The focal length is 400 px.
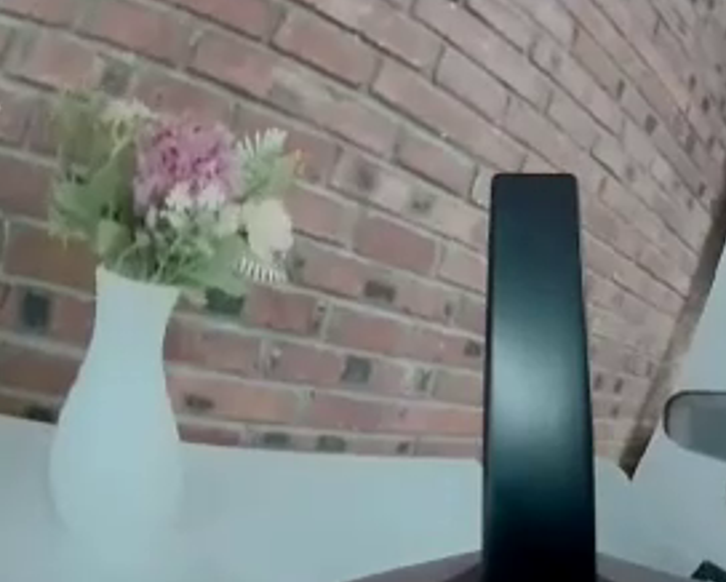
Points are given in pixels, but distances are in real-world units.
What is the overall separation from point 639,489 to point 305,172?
3.252 feet

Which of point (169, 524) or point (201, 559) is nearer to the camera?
point (201, 559)

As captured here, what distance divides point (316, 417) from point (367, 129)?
1.228 ft

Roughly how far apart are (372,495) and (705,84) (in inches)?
44.18

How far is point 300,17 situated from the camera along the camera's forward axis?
452mm

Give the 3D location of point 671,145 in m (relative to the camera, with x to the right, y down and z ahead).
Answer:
(0.635, -0.354, 0.699)

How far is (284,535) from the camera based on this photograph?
0.367 meters

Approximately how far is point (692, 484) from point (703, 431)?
0.889 m

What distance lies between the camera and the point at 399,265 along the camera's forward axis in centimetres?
55.4

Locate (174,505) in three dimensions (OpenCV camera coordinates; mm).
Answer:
(-171, 171, 330)

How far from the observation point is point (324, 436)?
565 mm

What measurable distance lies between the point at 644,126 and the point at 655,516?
904mm

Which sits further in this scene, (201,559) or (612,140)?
(612,140)

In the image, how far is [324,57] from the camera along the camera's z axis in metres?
0.471

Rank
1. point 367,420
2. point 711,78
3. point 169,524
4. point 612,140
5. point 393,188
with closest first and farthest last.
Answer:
point 169,524 → point 393,188 → point 367,420 → point 612,140 → point 711,78

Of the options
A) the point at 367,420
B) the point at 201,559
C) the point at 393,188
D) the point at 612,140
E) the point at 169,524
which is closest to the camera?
the point at 201,559

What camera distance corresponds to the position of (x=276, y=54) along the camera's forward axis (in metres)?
0.454

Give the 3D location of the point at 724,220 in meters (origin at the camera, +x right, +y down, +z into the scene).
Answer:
(0.982, -0.248, 0.838)

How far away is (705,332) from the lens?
734mm

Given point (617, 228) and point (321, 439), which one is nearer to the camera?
point (321, 439)

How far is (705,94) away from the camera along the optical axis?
70.7 cm

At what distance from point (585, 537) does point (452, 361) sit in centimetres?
55.8

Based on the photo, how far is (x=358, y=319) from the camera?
551 mm
